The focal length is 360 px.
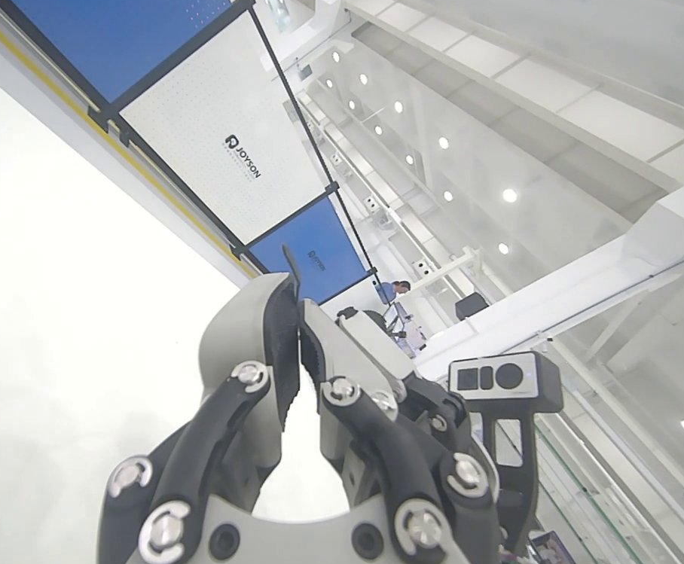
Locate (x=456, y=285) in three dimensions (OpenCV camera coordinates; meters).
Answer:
(1.616, 0.066, 5.165)

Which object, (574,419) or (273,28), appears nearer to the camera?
(574,419)

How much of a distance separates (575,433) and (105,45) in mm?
6115

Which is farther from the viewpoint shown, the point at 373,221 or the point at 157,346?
the point at 373,221

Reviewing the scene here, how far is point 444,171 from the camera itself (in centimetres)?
521.5

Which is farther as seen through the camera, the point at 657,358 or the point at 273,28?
the point at 273,28

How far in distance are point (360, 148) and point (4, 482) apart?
6.614 metres

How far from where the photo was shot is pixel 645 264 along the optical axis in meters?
2.793

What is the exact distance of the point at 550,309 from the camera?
306.5cm

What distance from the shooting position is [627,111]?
311.2 cm

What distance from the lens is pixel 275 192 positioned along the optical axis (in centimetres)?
261.4

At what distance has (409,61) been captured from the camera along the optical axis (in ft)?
16.351

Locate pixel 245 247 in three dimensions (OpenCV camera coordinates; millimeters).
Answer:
(-839, -297, 2879)

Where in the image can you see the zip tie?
(289, 263)

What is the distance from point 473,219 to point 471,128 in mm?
1264

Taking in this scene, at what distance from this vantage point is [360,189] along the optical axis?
594.2cm

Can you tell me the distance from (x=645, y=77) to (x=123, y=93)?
377.8 centimetres

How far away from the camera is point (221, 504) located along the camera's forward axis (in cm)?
6.3
